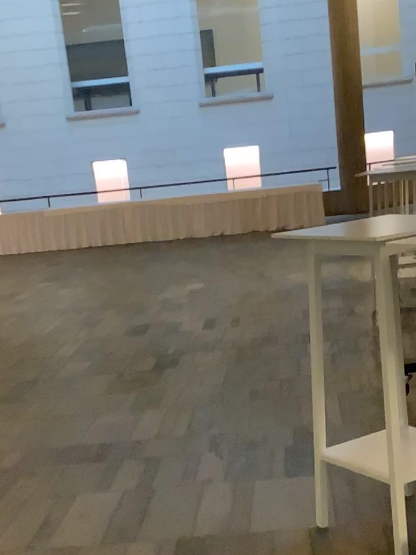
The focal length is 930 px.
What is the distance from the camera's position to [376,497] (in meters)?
3.73

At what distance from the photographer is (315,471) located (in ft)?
11.5

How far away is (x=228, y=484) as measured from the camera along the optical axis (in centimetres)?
418

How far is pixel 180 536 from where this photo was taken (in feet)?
12.0
